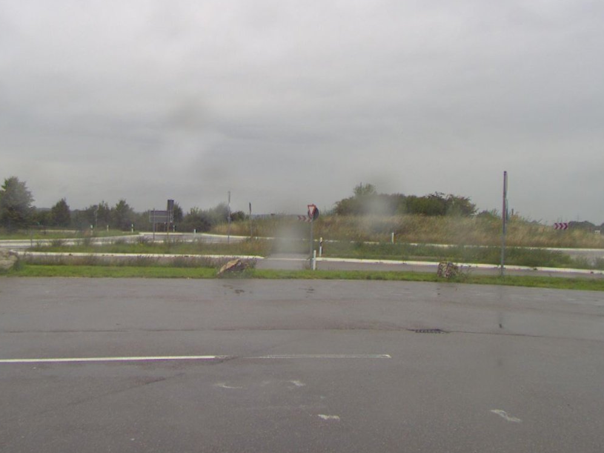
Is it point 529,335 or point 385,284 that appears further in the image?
point 385,284

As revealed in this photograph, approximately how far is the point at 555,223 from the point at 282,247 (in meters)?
26.6

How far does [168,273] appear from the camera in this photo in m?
14.4

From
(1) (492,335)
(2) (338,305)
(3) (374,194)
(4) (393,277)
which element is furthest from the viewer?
(3) (374,194)

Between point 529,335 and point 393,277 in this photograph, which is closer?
point 529,335

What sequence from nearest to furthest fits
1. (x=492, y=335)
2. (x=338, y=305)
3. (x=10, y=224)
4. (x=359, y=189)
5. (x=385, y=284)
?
(x=492, y=335) < (x=338, y=305) < (x=385, y=284) < (x=10, y=224) < (x=359, y=189)

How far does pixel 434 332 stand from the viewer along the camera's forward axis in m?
8.49

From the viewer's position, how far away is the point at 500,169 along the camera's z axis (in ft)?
56.5

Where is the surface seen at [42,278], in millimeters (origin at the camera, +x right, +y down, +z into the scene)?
(-5645, 1109, 12315)

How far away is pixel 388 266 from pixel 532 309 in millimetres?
6600

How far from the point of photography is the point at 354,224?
54.7m

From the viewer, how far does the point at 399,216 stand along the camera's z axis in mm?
61487

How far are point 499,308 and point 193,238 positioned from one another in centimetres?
3230

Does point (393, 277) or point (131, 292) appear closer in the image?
point (131, 292)

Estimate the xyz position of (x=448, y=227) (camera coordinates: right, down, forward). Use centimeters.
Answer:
(1208, 7, 5326)

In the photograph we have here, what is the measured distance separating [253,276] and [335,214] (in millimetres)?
46971

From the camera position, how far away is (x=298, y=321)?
8.82m

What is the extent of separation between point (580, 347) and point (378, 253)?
27.6 metres

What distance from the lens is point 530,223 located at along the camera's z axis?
55299 millimetres

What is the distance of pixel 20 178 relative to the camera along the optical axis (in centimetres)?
5546

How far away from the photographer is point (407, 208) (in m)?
67.0

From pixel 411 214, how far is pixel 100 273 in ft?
168

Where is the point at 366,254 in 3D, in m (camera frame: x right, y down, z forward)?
(3.55, 1.55, 35.38)
